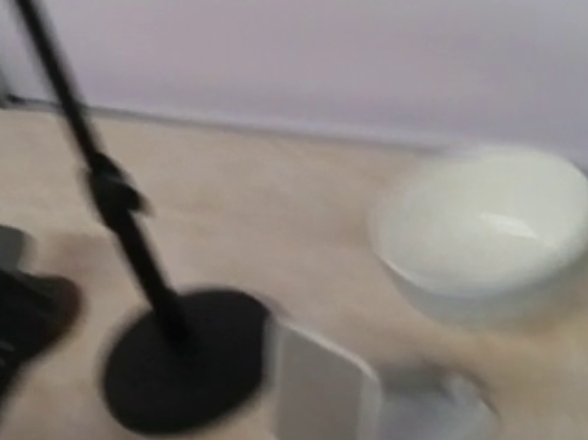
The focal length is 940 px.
farther from lens, the spot at x=454, y=35 or the spot at x=511, y=282	the spot at x=454, y=35
larger camera distance the spot at x=231, y=61 or the spot at x=199, y=415	the spot at x=231, y=61
the spot at x=386, y=260 depth (from camera)	48.8 cm
